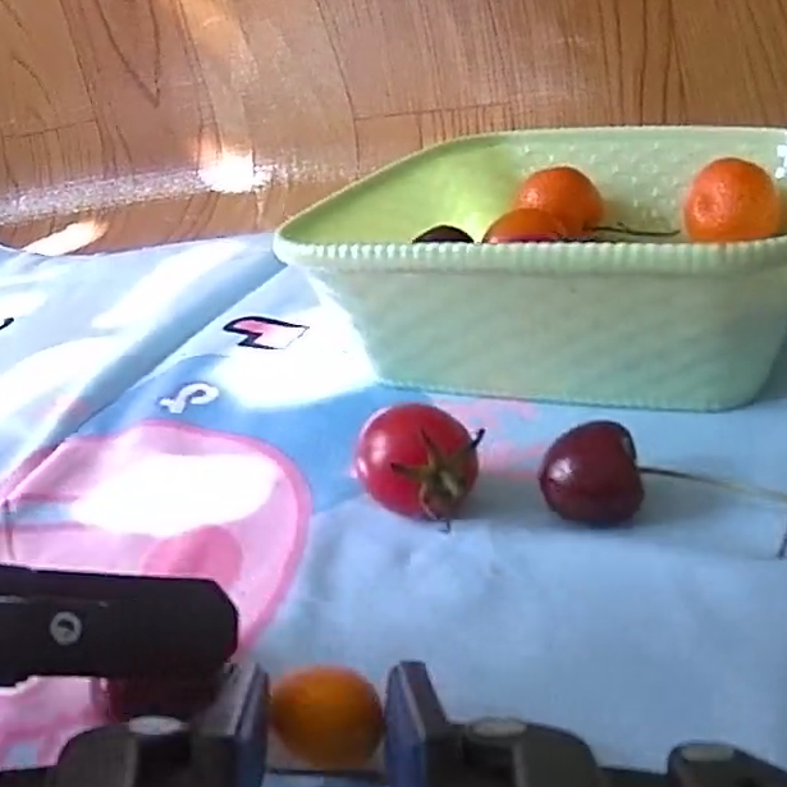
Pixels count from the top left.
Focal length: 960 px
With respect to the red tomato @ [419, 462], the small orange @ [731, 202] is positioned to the right in the frame.
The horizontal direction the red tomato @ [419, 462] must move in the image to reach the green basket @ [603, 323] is right.
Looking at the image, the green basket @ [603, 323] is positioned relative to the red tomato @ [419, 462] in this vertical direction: up.
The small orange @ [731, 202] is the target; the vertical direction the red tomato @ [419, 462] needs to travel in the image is up.
